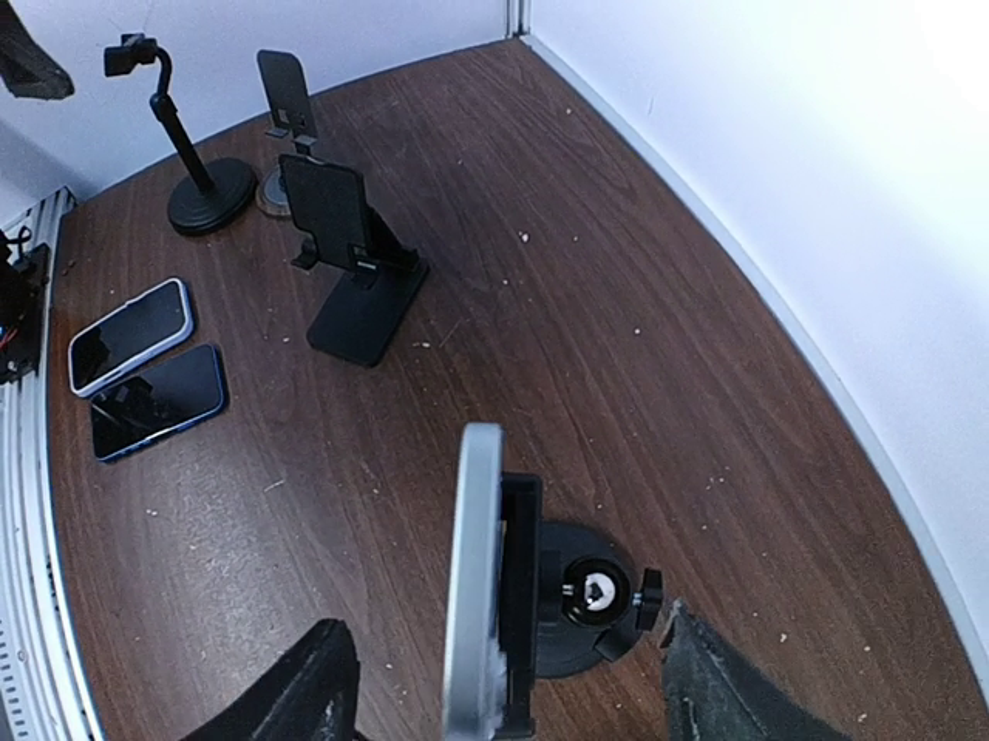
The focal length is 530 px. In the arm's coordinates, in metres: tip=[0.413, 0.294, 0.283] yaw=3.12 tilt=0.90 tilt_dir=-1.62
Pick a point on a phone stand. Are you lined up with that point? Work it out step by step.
Phone stand: pixel (356, 324)
Where the gripper would land if it went straight down: (509, 646)
Error right in the image ≈ -0.117 m
Error up in the image ≈ 0.241 m
Image right, in the arm's axes = (cos(yaw), sin(yaw)) = (cos(3.12), sin(3.12)) = (-1.000, 0.022)
Image up, in the arm's axes = (-sin(yaw), cos(yaw)) = (-0.022, -1.000)
Move = error right · image right + error up · image up = -0.117 · (-1.000, 0.022) + 0.241 · (-0.022, -1.000) = (0.112, -0.244) m
Target = tip + move = (0.413, 0.294) + (0.112, -0.244) = (0.525, 0.050) m
Length of the move = √(0.112² + (-0.244)²) = 0.268 m
Lined up (within 0.02 m)? 0.268 ≥ 0.02, so no
